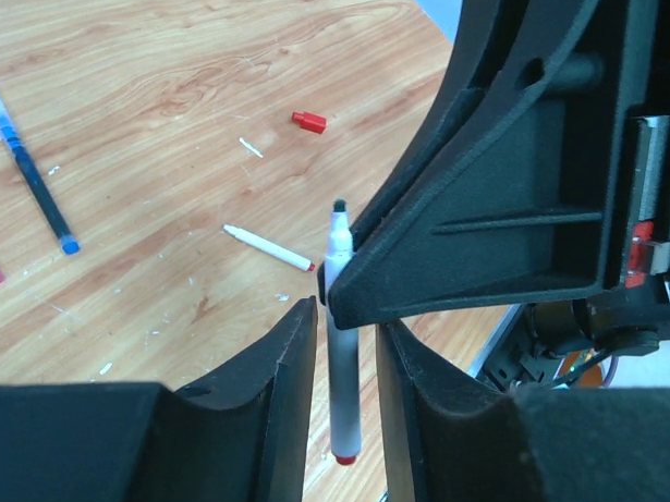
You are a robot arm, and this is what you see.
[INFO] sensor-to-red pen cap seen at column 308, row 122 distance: 422 millimeters
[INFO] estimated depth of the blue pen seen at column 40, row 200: 299 millimeters
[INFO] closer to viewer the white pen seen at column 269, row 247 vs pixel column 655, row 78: pixel column 655, row 78
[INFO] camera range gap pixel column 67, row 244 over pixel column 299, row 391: 193 millimeters
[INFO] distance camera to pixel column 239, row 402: 65 millimeters
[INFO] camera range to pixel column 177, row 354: 305 millimeters
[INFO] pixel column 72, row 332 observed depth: 284 millimeters
